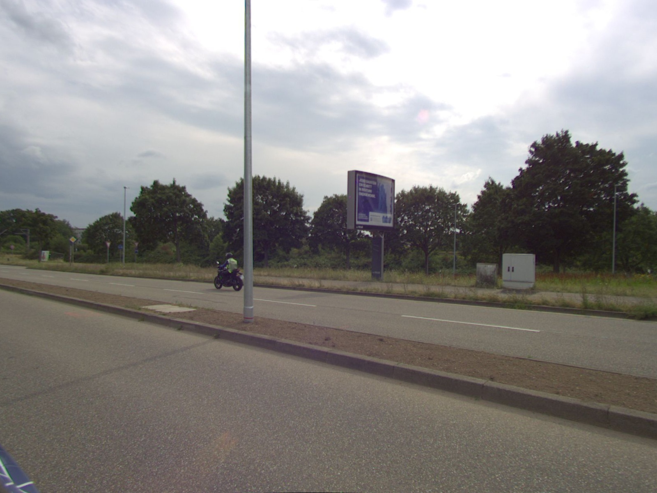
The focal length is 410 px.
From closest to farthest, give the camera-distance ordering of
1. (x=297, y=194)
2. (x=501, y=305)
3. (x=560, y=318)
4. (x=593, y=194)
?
1. (x=560, y=318)
2. (x=501, y=305)
3. (x=593, y=194)
4. (x=297, y=194)

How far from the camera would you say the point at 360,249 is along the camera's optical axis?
2148 inches

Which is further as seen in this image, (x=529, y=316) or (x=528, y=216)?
(x=528, y=216)

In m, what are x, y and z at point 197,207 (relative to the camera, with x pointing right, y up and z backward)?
(-16.91, 4.88, -52.42)

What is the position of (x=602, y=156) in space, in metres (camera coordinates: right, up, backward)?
(25.75, 8.26, -39.36)

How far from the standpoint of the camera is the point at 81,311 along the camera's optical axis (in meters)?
10.5

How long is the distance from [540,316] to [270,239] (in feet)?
138

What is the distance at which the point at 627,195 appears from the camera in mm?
40305

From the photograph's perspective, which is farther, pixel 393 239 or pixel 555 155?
pixel 393 239

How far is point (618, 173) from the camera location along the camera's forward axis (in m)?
39.4

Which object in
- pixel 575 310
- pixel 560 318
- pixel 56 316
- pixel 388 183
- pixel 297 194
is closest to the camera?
pixel 56 316

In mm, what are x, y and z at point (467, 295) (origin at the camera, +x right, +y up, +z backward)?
(4594, -1568, -13758)

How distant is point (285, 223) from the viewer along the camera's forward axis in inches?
1979

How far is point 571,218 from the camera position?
37.5 m

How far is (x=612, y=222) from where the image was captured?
40.8 m

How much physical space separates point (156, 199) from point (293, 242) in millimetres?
17613

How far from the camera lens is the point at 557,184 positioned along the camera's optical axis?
127ft

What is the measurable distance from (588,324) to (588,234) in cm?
3602

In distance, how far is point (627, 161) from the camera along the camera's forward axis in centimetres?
4060

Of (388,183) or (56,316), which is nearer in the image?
(56,316)

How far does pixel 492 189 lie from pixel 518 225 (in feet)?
76.2

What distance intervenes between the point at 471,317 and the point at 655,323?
12.9 feet

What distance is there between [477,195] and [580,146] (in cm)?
1992
